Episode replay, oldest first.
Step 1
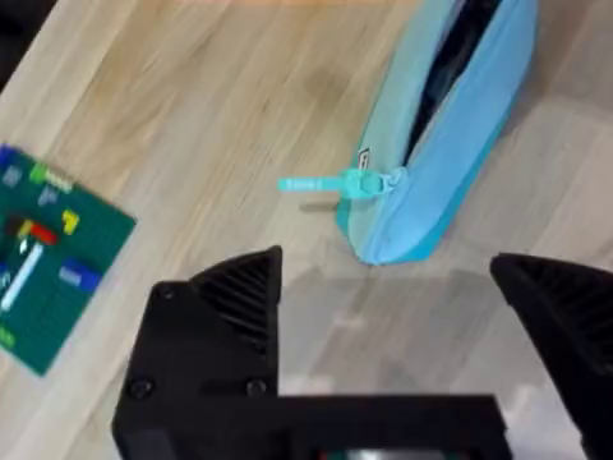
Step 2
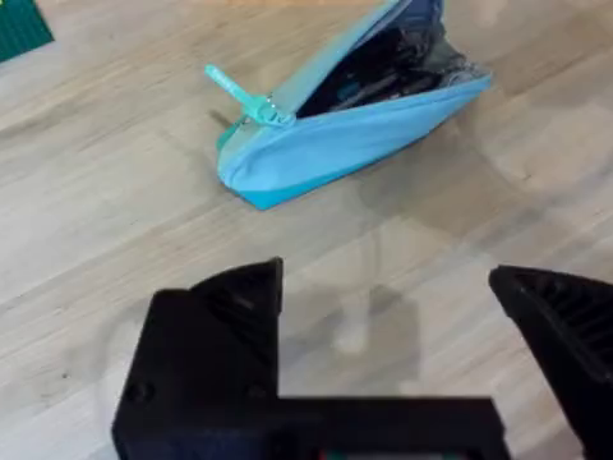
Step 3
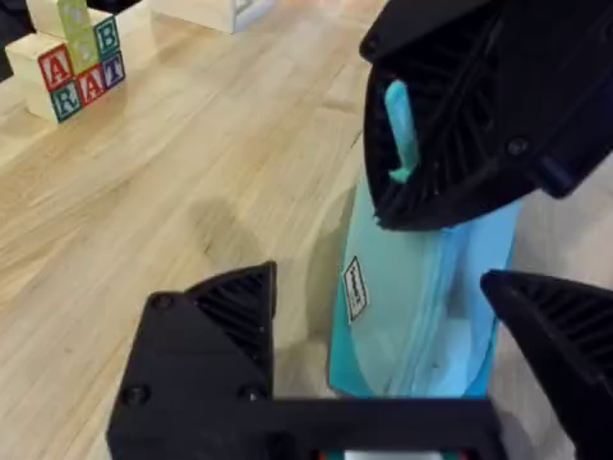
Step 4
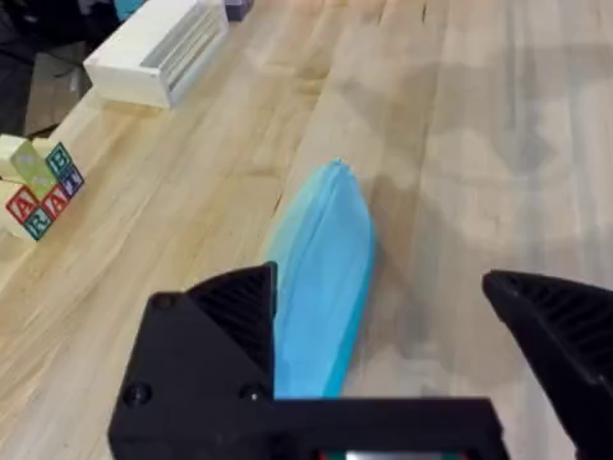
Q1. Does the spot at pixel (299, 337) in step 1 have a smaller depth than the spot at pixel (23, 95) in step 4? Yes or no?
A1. yes

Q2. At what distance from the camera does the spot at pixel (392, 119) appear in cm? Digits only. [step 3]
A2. 15

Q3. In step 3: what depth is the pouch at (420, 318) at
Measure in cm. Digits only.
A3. 20

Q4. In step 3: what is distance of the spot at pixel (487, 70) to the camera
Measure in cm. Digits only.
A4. 15

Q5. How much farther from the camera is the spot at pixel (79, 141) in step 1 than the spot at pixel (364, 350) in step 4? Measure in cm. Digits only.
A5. 6

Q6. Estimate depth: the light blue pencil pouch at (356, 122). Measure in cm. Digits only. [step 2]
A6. 34

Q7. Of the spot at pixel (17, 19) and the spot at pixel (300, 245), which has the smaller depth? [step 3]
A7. spot at pixel (300, 245)

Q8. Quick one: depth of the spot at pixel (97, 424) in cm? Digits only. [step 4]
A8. 35

